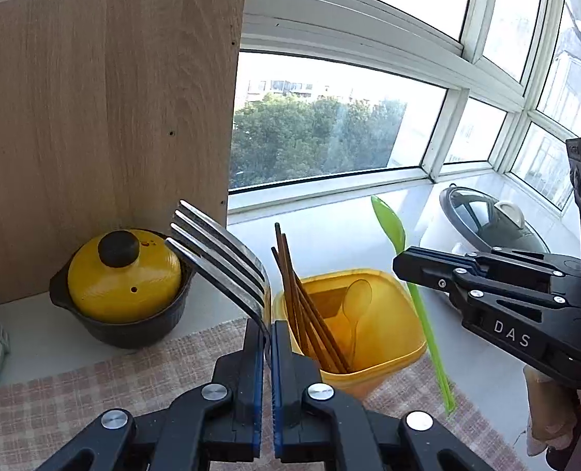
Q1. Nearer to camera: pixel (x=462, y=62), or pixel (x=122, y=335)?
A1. Pixel (x=122, y=335)

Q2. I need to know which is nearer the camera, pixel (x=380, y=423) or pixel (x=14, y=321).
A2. Pixel (x=380, y=423)

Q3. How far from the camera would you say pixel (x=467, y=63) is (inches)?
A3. 27.7 inches

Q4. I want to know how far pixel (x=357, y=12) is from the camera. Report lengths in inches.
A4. 17.5 inches

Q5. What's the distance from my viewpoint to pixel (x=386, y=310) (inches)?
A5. 13.6 inches

